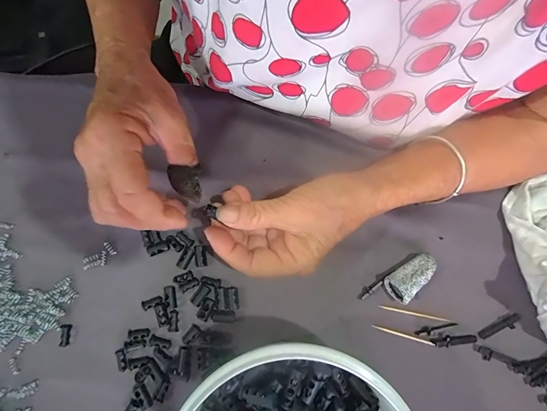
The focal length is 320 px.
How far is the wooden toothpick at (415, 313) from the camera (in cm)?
27.2
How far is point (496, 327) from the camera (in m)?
0.27
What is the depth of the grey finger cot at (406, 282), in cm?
26.9
